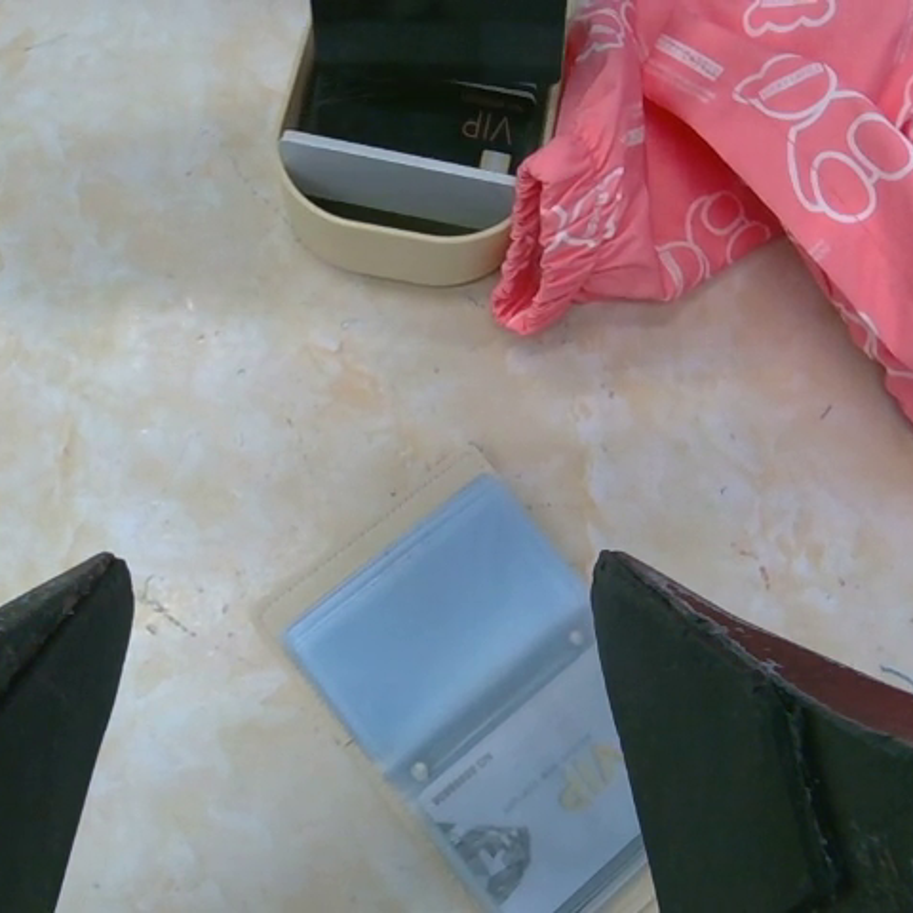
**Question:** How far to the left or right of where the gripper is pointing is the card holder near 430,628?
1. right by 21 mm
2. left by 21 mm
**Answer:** 1. right by 21 mm

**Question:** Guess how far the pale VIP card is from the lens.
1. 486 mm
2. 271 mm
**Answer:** 2. 271 mm

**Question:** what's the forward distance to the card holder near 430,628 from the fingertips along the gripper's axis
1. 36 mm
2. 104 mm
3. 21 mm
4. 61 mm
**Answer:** 4. 61 mm

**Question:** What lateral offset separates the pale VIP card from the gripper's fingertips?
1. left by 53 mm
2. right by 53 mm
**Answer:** 2. right by 53 mm

